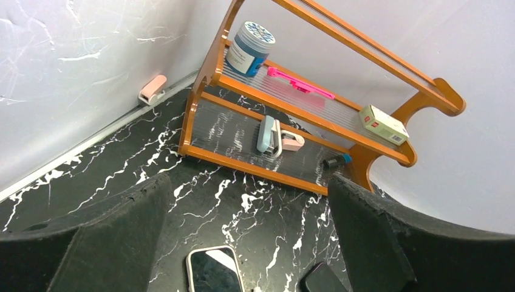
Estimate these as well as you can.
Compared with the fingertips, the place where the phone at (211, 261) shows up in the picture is lower.
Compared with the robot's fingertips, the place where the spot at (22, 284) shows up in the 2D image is lower.
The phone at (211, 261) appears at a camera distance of 38.7 cm.
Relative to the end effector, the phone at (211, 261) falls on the left.
